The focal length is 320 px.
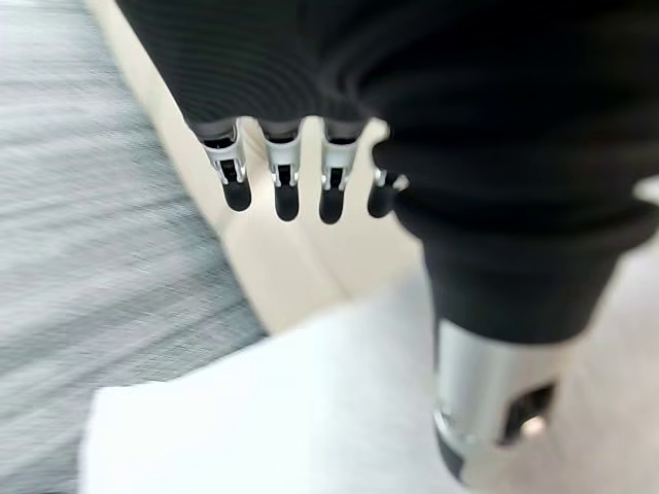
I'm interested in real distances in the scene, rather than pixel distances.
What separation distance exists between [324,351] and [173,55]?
21.6 centimetres

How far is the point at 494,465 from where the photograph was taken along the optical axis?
0.127m

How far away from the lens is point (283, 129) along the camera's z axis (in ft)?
0.410

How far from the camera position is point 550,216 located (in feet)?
0.219

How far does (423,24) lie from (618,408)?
167 mm

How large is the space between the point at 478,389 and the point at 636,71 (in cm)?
8.3

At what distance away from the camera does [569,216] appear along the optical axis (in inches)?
2.62

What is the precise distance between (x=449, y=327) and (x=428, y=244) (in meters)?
0.031

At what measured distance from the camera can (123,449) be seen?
296 mm

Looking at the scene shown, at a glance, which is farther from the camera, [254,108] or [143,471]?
[143,471]

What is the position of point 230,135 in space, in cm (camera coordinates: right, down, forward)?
(-3.5, -4.3, 10.7)

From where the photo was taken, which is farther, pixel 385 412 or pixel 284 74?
pixel 385 412

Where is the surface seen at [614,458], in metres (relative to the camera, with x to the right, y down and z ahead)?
(0.122, 0.086, 0.140)

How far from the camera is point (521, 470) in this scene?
0.159m

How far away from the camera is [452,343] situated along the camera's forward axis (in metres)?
0.092

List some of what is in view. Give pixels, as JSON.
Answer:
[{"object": "cushion", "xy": [257, 421]}]

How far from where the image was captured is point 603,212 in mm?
67

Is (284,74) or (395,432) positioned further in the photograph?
(395,432)
